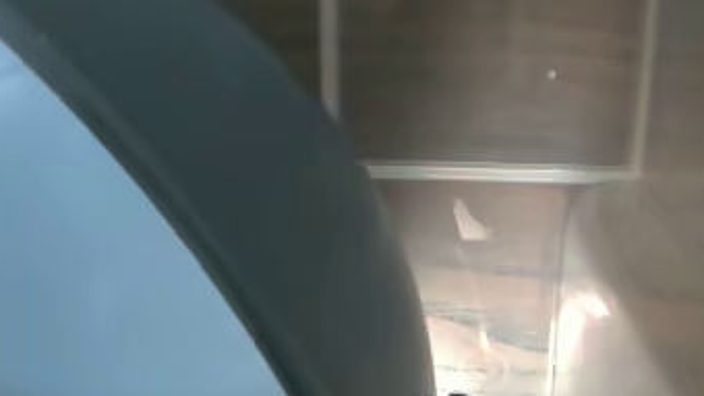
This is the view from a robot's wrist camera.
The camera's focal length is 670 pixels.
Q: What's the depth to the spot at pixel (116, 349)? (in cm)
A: 14.6 centimeters from the camera.
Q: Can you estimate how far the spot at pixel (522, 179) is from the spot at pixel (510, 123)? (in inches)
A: It comes to 0.6 inches.
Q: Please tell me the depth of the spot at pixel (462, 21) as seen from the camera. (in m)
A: 0.158 meters from the camera.
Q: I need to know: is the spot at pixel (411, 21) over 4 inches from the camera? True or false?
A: True
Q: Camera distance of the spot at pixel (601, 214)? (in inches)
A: The spot at pixel (601, 214) sits about 6.5 inches away.
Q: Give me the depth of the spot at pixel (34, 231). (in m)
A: About 0.142 meters.
